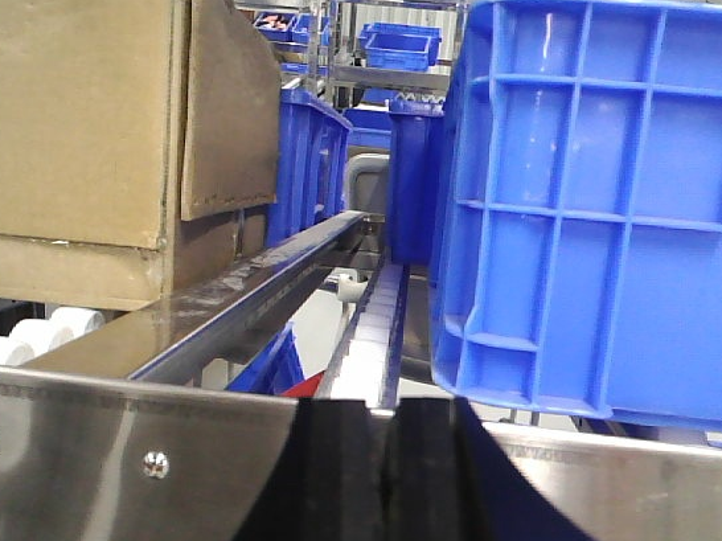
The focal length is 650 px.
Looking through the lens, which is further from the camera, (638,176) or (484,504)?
(638,176)

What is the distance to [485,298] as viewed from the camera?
26.3cm

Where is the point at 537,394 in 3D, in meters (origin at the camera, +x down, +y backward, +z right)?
(0.051, -0.266, 0.072)

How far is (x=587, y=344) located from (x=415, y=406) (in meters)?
0.171

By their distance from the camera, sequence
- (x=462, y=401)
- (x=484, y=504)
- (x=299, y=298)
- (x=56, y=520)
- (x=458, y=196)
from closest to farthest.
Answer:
(x=484, y=504) < (x=462, y=401) < (x=56, y=520) < (x=458, y=196) < (x=299, y=298)

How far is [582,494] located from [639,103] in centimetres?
14.1

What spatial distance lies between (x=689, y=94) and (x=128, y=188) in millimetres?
275

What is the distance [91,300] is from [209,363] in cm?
8.1

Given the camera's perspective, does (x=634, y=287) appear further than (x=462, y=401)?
Yes

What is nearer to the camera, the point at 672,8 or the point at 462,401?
the point at 462,401

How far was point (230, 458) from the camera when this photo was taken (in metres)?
0.217

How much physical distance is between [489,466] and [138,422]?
0.526ft

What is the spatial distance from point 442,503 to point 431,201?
0.635 metres

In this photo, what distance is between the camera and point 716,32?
22.6cm

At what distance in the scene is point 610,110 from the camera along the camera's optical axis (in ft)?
0.781

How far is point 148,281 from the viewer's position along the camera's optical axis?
37.0 centimetres

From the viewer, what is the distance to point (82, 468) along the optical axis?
22.0cm

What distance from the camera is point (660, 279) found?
9.80 inches

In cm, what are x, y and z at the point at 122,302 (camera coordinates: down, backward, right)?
(1.8, -37.4, -13.4)

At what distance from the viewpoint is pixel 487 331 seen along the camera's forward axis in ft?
0.870

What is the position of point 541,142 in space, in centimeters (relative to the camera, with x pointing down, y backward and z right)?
(-4.9, -24.5, 6.8)

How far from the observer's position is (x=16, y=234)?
1.225 ft

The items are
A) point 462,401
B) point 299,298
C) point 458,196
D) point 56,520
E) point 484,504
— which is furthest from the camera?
point 299,298
